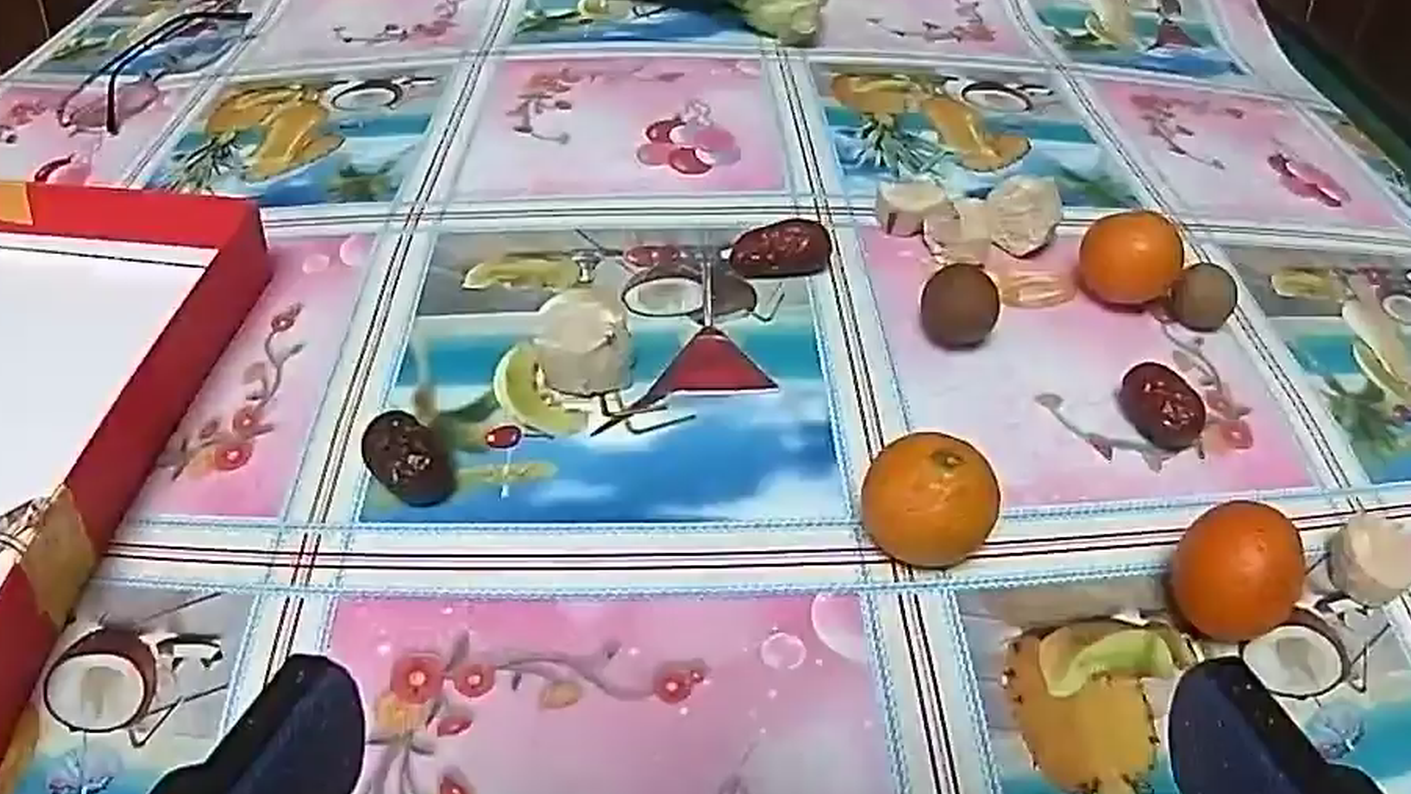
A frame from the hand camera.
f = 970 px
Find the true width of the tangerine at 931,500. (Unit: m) 0.032m
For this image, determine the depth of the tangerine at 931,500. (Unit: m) 0.214m
